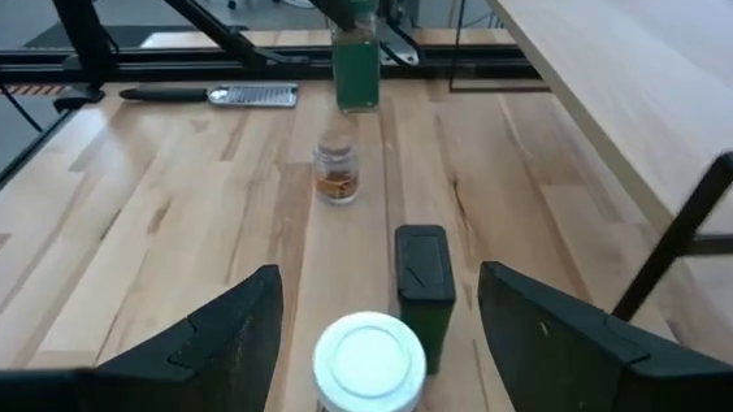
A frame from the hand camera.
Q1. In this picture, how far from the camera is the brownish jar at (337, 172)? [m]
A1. 0.372 m

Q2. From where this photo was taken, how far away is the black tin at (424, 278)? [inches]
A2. 9.1 in

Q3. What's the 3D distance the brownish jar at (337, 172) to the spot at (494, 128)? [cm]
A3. 22.2 cm

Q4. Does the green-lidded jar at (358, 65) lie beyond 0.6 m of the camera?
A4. No

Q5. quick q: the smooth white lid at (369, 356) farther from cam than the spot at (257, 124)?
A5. No

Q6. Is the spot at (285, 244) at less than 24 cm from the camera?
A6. No

